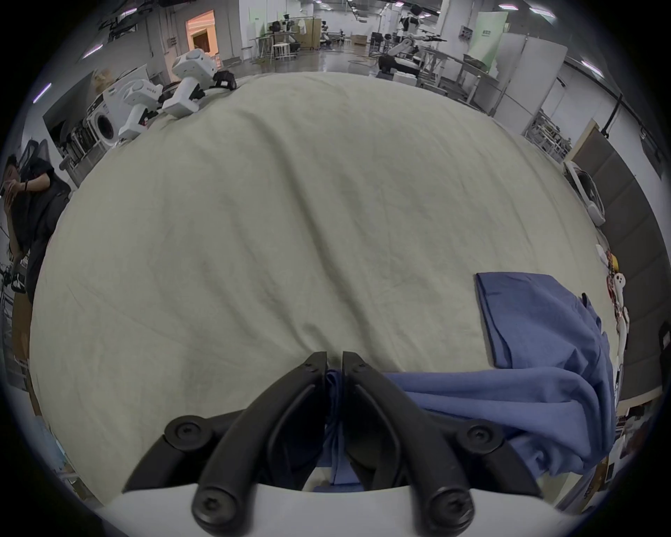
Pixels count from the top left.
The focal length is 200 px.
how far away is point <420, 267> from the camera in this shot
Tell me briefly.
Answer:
The photo places point <420, 267> at a depth of 14.4 cm.
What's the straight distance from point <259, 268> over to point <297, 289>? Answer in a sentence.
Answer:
The segment joining point <259, 268> and point <297, 289> has a length of 3.2 cm.
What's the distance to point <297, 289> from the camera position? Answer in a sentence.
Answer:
From where the picture was taken, point <297, 289> is about 13.1 cm away.
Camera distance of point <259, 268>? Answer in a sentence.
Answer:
Seen from the camera, point <259, 268> lies at a depth of 13.5 cm.
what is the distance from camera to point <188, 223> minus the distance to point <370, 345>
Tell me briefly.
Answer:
The range offset of point <188, 223> beyond point <370, 345> is 3.1 cm.
